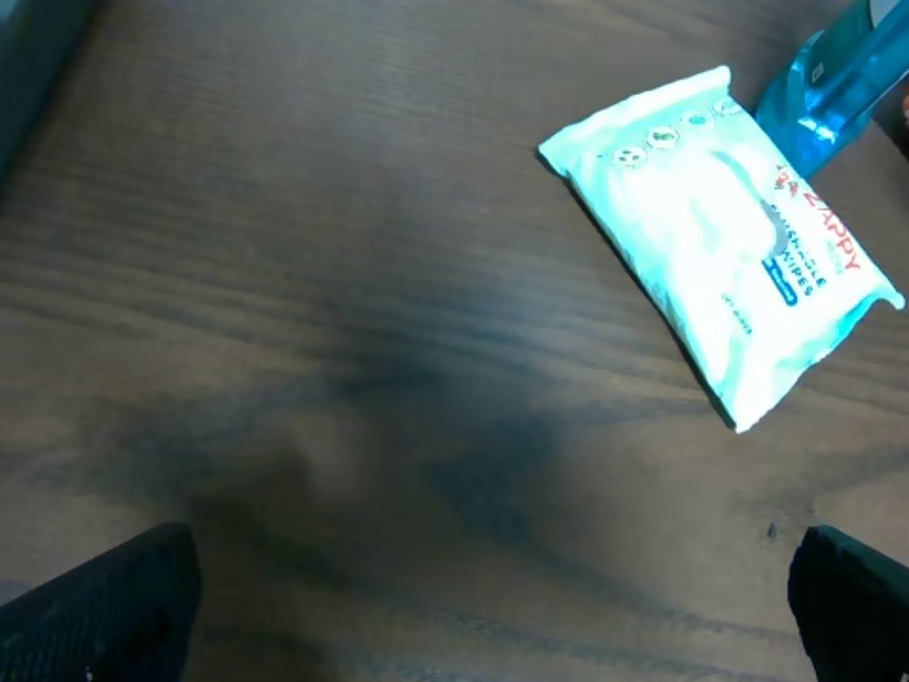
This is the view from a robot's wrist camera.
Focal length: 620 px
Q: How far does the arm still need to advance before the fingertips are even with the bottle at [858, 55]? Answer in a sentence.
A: In the pointing direction, the distance still to close between the jaws and the bottle at [858, 55] is 7.0 inches.
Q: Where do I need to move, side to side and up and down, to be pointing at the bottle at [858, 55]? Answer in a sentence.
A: In the plane at right angles to the fingers, the tool must move to align with the bottle at [858, 55] by 5.4 inches to the right and 2.7 inches up.
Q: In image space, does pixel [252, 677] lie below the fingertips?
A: Yes.
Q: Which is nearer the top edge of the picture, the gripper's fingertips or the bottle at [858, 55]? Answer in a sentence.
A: The bottle at [858, 55] is closer to the top edge than the gripper's fingertips.
